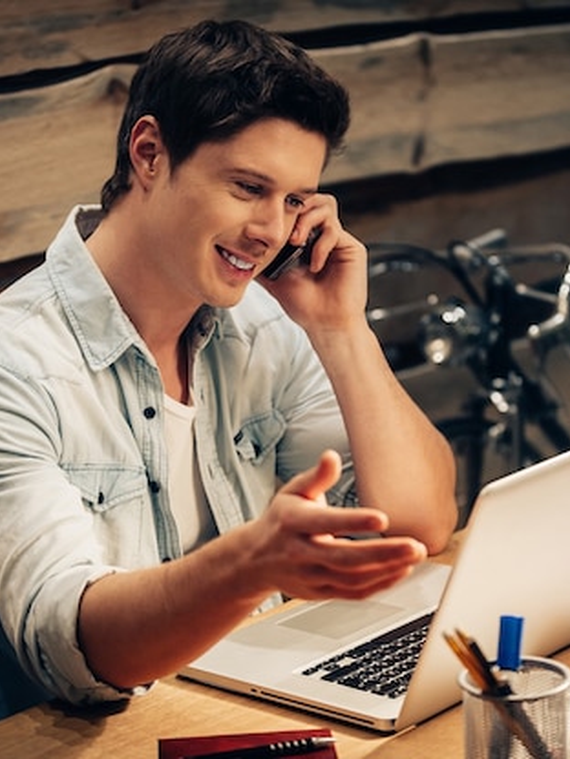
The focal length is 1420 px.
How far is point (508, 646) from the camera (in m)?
1.206
